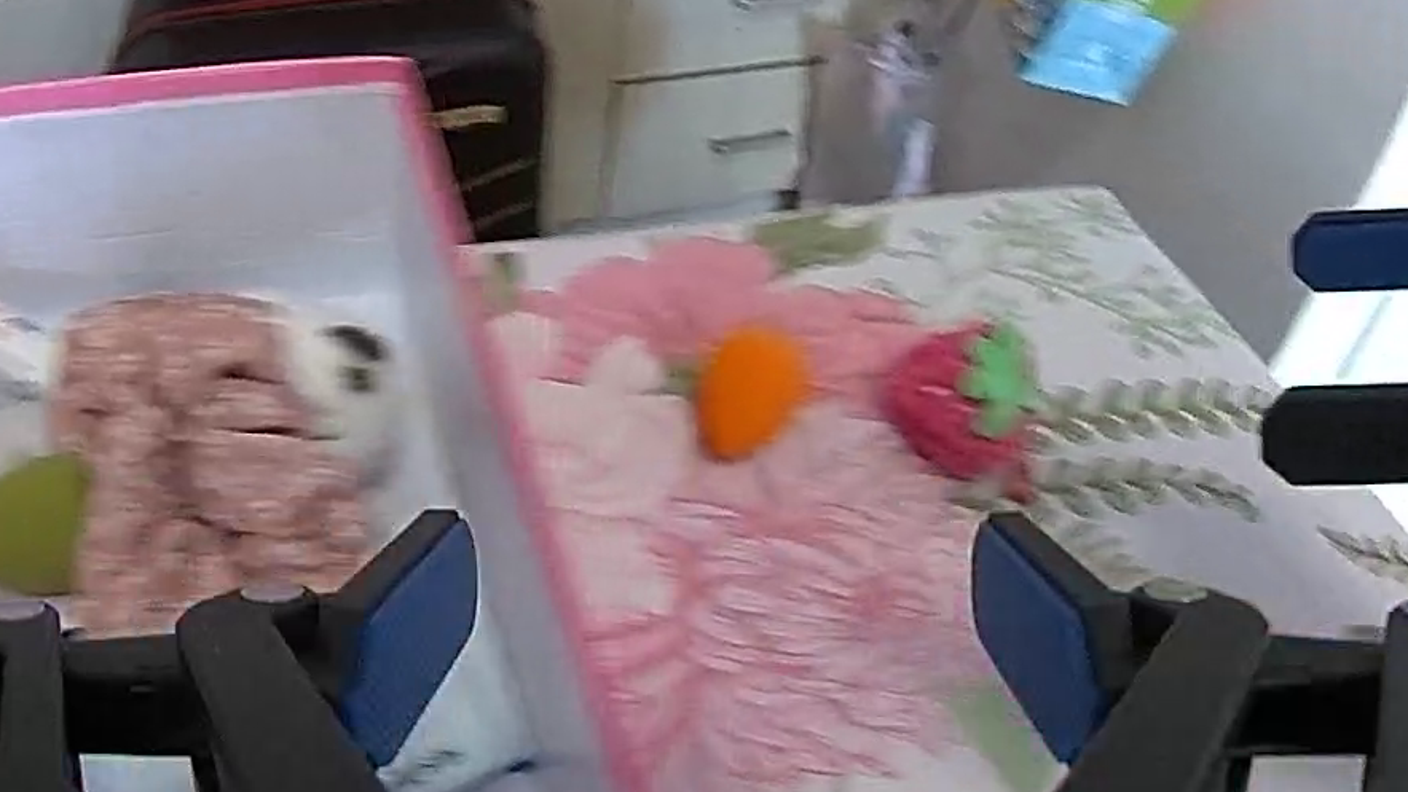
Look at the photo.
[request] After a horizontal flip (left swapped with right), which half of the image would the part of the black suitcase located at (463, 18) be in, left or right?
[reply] Right
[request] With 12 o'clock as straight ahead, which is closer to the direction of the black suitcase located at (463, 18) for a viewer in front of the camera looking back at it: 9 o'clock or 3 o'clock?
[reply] 3 o'clock
